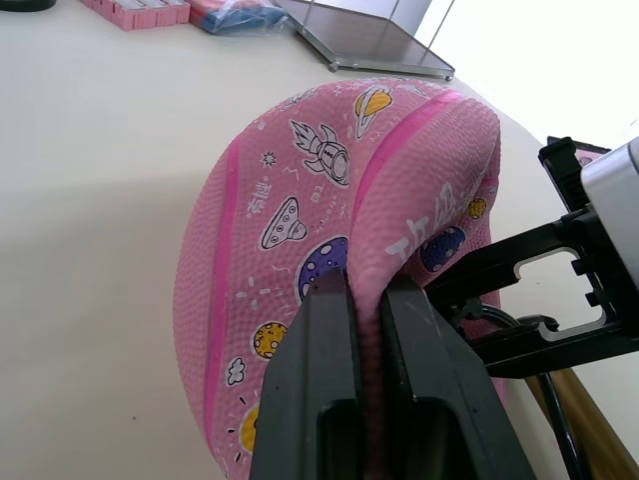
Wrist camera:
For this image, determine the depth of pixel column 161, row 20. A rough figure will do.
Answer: About 40 cm
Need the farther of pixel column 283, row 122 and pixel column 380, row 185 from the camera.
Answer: Pixel column 283, row 122
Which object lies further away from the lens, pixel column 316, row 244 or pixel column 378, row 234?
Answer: Pixel column 316, row 244
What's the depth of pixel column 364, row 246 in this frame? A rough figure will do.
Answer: About 8 cm
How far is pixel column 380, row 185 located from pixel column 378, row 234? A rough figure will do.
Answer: About 1 cm
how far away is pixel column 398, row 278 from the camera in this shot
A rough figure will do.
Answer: About 8 cm
